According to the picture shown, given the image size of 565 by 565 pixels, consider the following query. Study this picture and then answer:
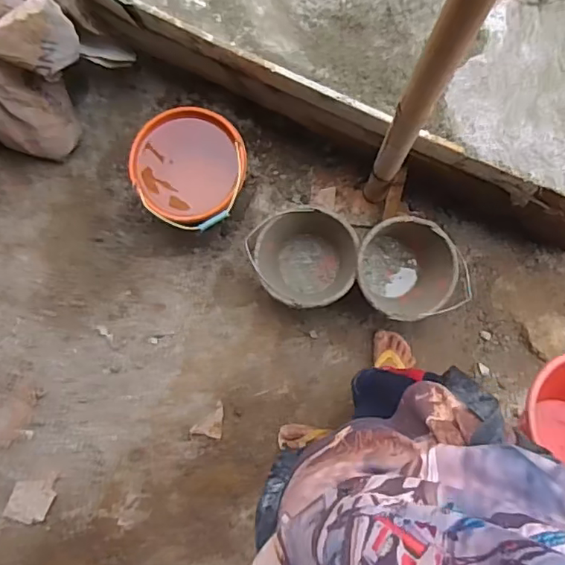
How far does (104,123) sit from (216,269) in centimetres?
53.6

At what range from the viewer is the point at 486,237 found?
1.389 m

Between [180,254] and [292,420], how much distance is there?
1.683 ft

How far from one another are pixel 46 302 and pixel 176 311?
0.328 metres

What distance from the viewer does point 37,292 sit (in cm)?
145.0

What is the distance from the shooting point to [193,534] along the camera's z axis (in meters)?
1.385

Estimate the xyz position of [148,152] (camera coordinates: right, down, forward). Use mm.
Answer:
(-310, -303, 1260)

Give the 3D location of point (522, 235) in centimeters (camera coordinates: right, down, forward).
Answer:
(62.5, -12.3, 137.9)

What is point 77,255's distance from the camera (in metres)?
1.588

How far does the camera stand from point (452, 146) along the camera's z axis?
1.107 m

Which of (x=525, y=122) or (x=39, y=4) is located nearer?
(x=39, y=4)

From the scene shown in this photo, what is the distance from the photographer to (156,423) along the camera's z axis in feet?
4.529

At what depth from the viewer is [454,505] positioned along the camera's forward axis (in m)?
0.354

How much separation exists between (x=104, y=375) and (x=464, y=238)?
0.995 m

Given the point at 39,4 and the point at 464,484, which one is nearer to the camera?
the point at 464,484

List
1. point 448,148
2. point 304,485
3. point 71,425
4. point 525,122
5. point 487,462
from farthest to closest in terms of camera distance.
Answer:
point 71,425, point 525,122, point 448,148, point 304,485, point 487,462

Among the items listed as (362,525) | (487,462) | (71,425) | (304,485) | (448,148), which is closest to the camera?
(362,525)

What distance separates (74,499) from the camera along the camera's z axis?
1388 mm

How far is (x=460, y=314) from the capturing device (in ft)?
4.469

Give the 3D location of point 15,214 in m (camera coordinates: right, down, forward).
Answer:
(-0.702, -0.183, 1.453)

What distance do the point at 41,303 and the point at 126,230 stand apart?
0.930 feet

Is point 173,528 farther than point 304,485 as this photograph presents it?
Yes

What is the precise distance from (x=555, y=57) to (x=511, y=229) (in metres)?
0.456
